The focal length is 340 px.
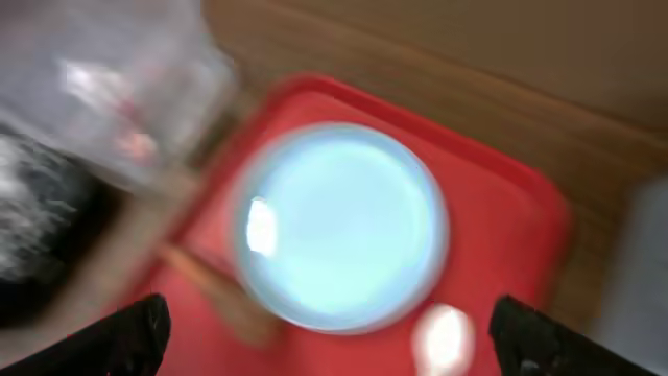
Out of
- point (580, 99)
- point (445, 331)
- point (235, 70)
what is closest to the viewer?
point (445, 331)

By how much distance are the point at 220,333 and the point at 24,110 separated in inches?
14.05

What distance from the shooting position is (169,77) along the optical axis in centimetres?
31.2

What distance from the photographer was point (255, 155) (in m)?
0.35

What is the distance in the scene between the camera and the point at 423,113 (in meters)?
0.35

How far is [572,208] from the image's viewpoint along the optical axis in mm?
297

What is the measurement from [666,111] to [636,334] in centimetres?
21.1

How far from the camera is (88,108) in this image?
38.8cm

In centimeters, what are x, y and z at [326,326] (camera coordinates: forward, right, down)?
(27.3, -0.4, 11.2)

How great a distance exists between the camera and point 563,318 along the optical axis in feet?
0.88

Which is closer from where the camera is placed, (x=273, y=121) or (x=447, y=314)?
(x=447, y=314)

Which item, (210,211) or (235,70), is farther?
(235,70)

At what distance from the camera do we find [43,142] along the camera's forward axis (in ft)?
0.92

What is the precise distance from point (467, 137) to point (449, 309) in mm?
165

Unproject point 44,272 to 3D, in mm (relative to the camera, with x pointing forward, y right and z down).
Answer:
(314, -268, 80)

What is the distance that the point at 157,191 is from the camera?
1.141ft

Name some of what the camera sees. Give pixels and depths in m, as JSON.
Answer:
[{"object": "plate", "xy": [339, 226], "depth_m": 0.308}]

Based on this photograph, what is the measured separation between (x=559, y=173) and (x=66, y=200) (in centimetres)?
46.0
